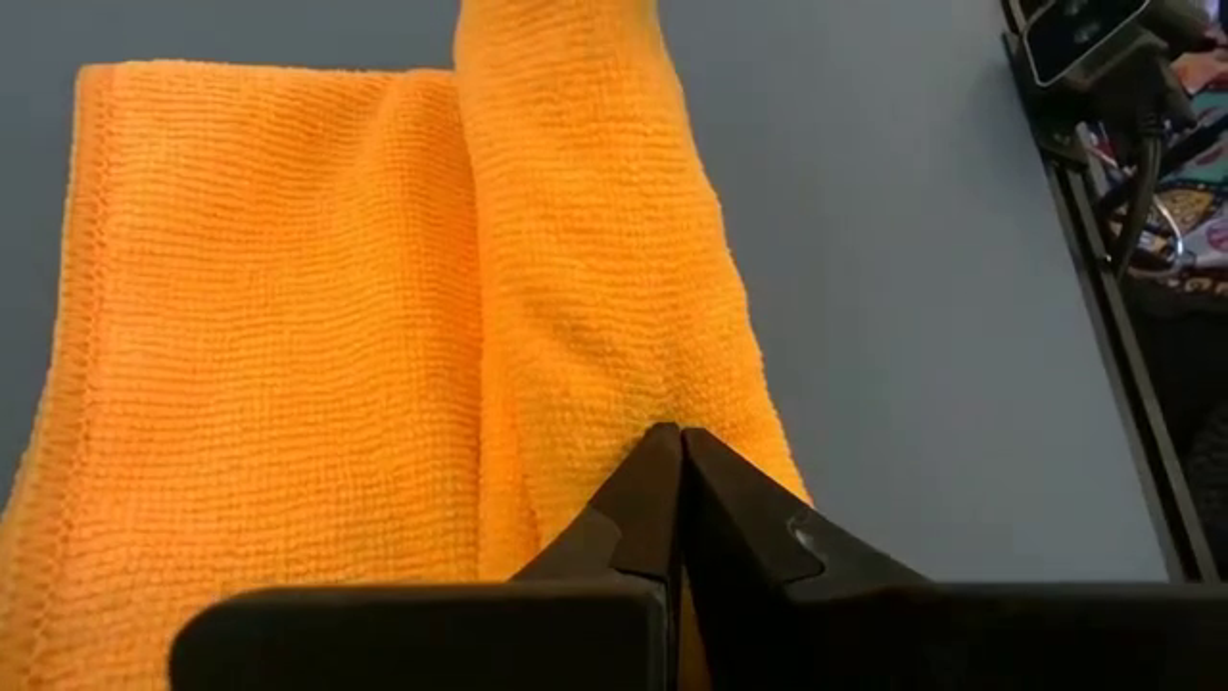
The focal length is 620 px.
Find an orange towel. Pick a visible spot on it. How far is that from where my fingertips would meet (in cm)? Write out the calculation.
Where the fingertips would meet: at (677, 458), depth ≈ 11.0 cm
Orange towel: at (403, 296), depth ≈ 12.4 cm
Ahead = object depth - fingertip depth = 12.4 - 11.0 = 1.4 cm
Right of the fingertips ≈ -5.3 cm
Down from the fingertips ≈ -3.0 cm
Distance = sqrt(ahead^2 + right^2 + down^2) = sqrt(1.4^2 + (-5.3)^2 + (-3.0)^2) = 6.2 cm
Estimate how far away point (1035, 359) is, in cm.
17.1
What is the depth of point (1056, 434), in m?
0.159
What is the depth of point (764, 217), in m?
0.161
